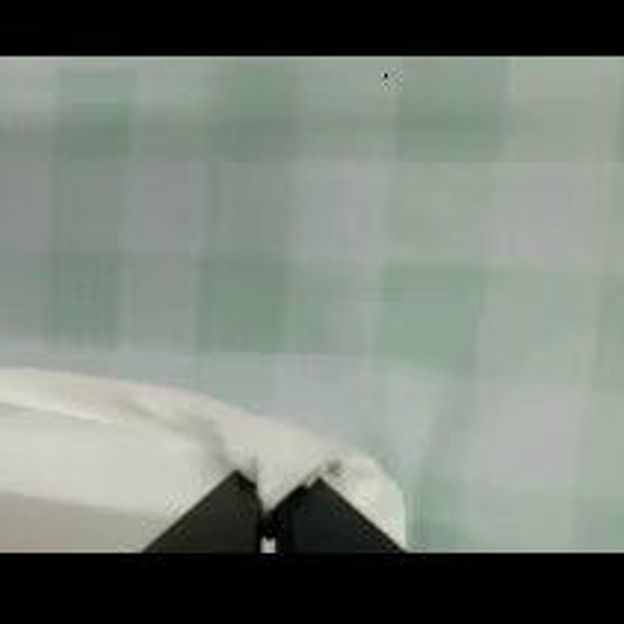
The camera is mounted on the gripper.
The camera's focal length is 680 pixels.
How far away from the viewer does the point at (294, 134) sit? In cm, please. Reply in plain English.
In this image, the depth of the point at (294, 134) is roughly 26.9 cm.
I want to know how far the point at (39, 332) is from the camera. In cm, please. Reply in plain English.
The distance from the camera to the point at (39, 332) is 30.2 cm.
How much is the distance from the point at (294, 134) to the point at (471, 524)? In cm, please. Reply in plain English.
The straight-line distance between the point at (294, 134) and the point at (471, 524) is 16.5 cm.
What's the camera's distance to the point at (353, 175)? In cm, please. Reply in plain English.
The point at (353, 175) has a depth from the camera of 26.6 cm.
How far back from the lens is the point at (338, 335)? In cm, please. Reply in plain English.
The point at (338, 335) sits 26.9 cm from the camera.
What is the direct line distance between the point at (353, 175) and the point at (362, 223)? In cm, please. Reply in plain English.
The real-world distance between the point at (353, 175) and the point at (362, 223) is approximately 1.9 cm.
camera to the point at (362, 223) distance pls
In cm, please. Reply in plain English.
The depth of the point at (362, 223) is 26.4 cm.
Find the distance between the point at (471, 524) and the camera. In cm, please. Reply in plain English.
The distance from the camera to the point at (471, 524) is 25.8 cm.
